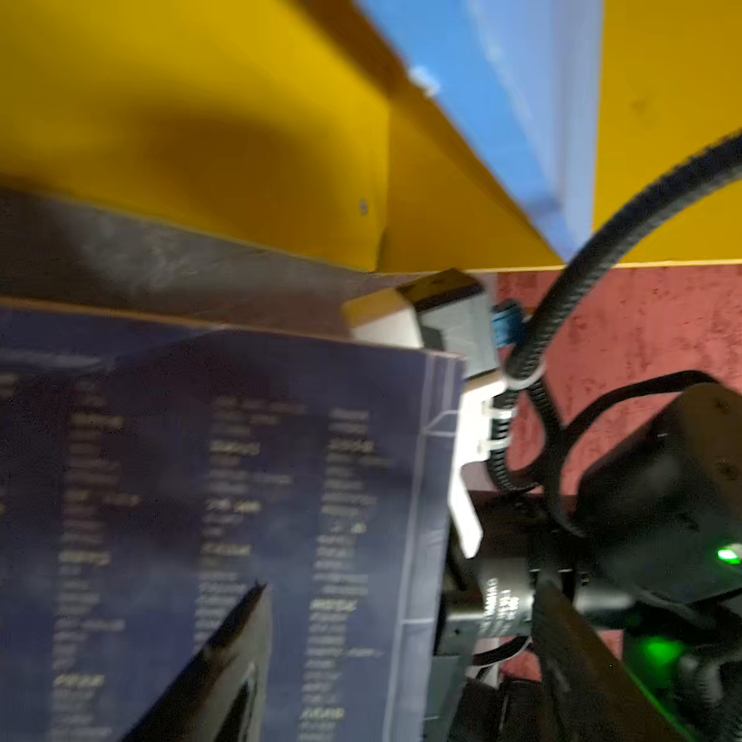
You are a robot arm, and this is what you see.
Tell me how far the end effector's fingertips are from the back cover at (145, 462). In centimetres, please. Just the number.
6.8
